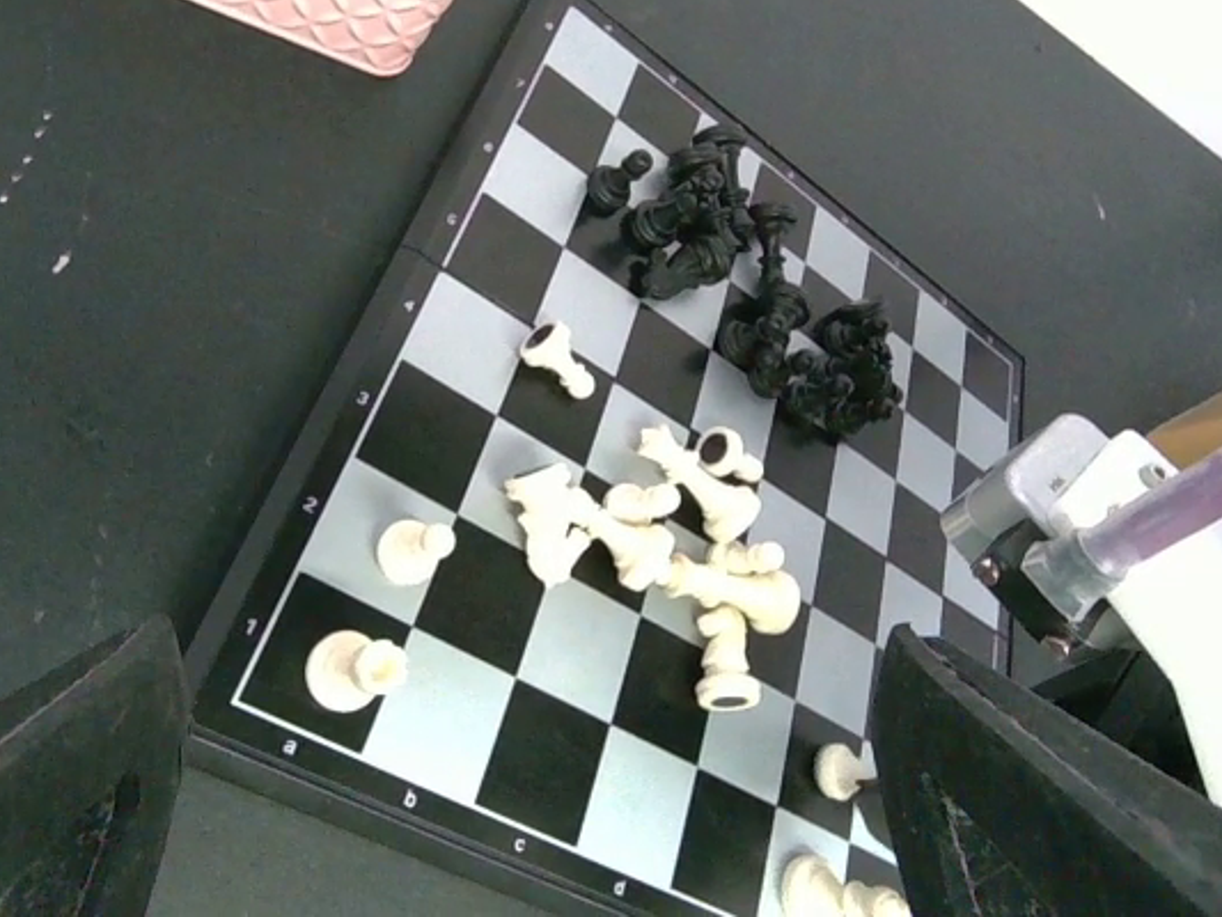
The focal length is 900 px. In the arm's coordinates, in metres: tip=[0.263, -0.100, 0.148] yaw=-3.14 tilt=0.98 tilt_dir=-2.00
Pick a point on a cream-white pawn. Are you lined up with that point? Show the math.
Cream-white pawn: pixel (354, 670)
Where the gripper would land, going straight down: (231, 717)
Offset right in the picture: about 0.018 m
Offset up in the picture: about 0.009 m
Picture right, in the arm's axes = (cos(yaw), sin(yaw)) = (cos(-3.14), sin(-3.14)) = (-1.000, -0.002)
Picture up, in the arm's axes = (-sin(yaw), cos(yaw)) = (0.002, -1.000)
Move = offset right * picture right + offset up * picture up = 0.018 * (-1.000, -0.002) + 0.009 * (0.002, -1.000) = (-0.018, -0.009) m
New position = tip + move = (0.263, -0.100) + (-0.018, -0.009) = (0.245, -0.109) m
Length of the move = sqrt((-0.018)^2 + (-0.009)^2) = 0.02012 m
Lined up (within 0.02 m)? 0.02012 >= 0.02, so no
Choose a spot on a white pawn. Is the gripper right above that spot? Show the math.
White pawn: pixel (411, 549)
Where the gripper would land, going straight down: (231, 717)
Offset right in the picture: about 0.036 m
Offset up in the picture: about 0.040 m
Picture right, in the arm's axes = (cos(yaw), sin(yaw)) = (cos(-3.14), sin(-3.14)) = (-1.000, -0.002)
Picture up, in the arm's axes = (-sin(yaw), cos(yaw)) = (0.002, -1.000)
Move = offset right * picture right + offset up * picture up = 0.036 * (-1.000, -0.002) + 0.040 * (0.002, -1.000) = (-0.036, -0.040) m
New position = tip + move = (0.263, -0.100) + (-0.036, -0.040) = (0.227, -0.140) m
Length of the move = sqrt((-0.036)^2 + (-0.040)^2) = 0.054 m
Lined up (within 0.02 m)? 0.054 >= 0.02, so no
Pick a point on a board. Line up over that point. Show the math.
Board: pixel (542, 757)
Where the gripper would land, going straight down: (231, 717)
Offset right in the picture: about 0.079 m
Offset up in the picture: about -0.007 m
Picture right, in the arm's axes = (cos(yaw), sin(yaw)) = (cos(-3.14), sin(-3.14)) = (-1.000, -0.002)
Picture up, in the arm's axes = (-sin(yaw), cos(yaw)) = (0.002, -1.000)
Move = offset right * picture right + offset up * picture up = 0.079 * (-1.000, -0.002) + (-0.007) * (0.002, -1.000) = (-0.079, 0.007) m
New position = tip + move = (0.263, -0.100) + (-0.079, 0.007) = (0.184, -0.093) m
Length of the move = sqrt((-0.079)^2 + 0.007^2) = 0.079 m
Already lined up (within 0.02 m)? 0.079 >= 0.02, so no
